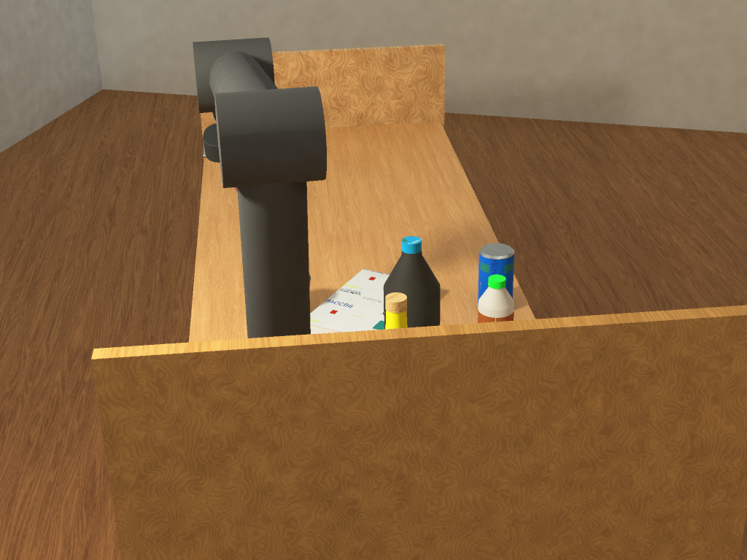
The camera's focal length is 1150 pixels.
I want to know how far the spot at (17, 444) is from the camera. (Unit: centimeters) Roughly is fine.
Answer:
299
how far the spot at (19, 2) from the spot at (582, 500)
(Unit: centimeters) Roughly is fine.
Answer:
441
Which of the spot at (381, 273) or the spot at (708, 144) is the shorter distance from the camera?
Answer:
spot at (381, 273)
